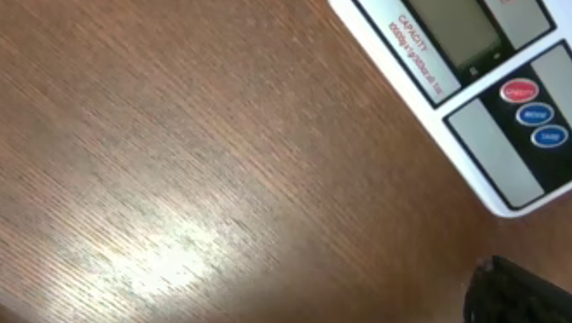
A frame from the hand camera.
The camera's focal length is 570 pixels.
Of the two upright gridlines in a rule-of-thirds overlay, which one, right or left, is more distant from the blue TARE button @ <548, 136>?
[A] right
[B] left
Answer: B
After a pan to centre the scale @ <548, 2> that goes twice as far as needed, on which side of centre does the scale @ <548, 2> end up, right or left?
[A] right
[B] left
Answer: B
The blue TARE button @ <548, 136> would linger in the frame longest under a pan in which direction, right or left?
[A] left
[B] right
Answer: B
